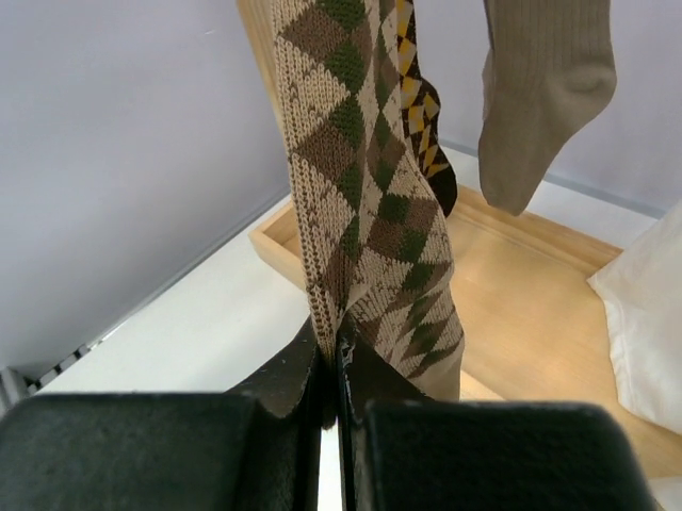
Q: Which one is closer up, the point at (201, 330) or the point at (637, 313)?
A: The point at (637, 313)
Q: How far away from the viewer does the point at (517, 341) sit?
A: About 45.1 cm
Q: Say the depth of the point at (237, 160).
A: About 69.2 cm
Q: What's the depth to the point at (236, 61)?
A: About 61.3 cm
